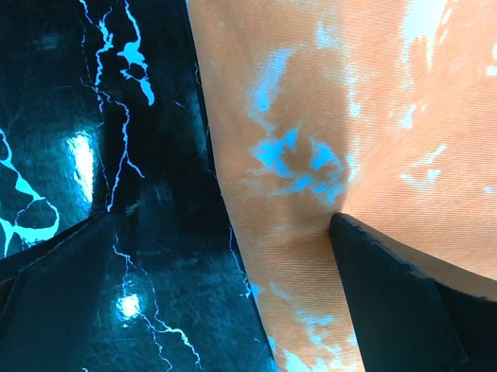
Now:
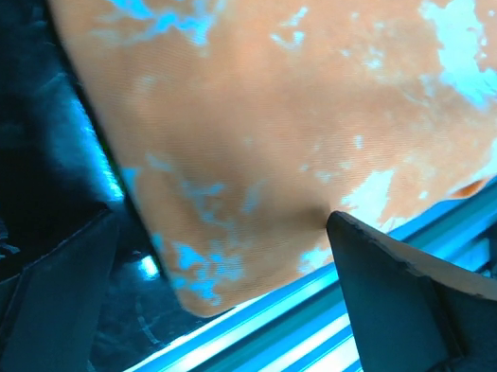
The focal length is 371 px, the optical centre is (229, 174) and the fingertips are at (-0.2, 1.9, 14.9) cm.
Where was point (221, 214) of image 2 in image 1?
[327, 340]
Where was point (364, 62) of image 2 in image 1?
out of view
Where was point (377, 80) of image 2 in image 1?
out of view
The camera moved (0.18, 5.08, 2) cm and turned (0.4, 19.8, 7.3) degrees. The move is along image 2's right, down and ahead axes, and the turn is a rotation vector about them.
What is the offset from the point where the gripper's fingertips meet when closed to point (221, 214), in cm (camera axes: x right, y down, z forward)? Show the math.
Match in image 1: (327, 340)
Lens distortion: small
Corrected for the turn = (327, 340) rotated by (-0.4, -19.8, -7.3) degrees = (217, 331)
Shift in y = 331 - 214 = 117 px
Pixels from centre = 331 - 174 = 157 px
Depth = (focal length · move down - pixels from centre · move ahead) / shift = (371 · 5.08 - 157 · 2) / 117 = (1884.68 - 314) / 117 = 1570.68 / 117 = 13.4 cm
Right of the camera = (x - centre x) · depth / focal length = (221 - 229) · 13.4 / 371 = -0.3 cm
Down from the camera = (y - centre y) · depth / focal length = (214 - 174) · 13.4 / 371 = 1.4 cm
Offset = (right, down, depth) - fingertips = (-0.3, 1.4, 13.4) - (-0.2, 1.9, 14.9) = (-0.1, -0.5, -1.5) cm
Between the fingers? maybe
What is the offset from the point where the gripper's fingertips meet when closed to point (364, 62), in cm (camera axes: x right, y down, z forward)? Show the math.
Match in image 1: out of view, so can't triangulate
Depth ≈ 16.9 cm
Right of the camera = (x - centre x) · depth / focal length = (364 - 229) · 16.9 / 371 = 6.1 cm
Down from the camera = (y - centre y) · depth / focal length = (62 - 174) · 16.9 / 371 = -5.1 cm
Offset = (right, down, depth) - fingertips = (6.1, -5.1, 16.9) - (-0.2, 1.9, 14.9) = (6.3, -7.0, 2.0) cm
Between the fingers? no
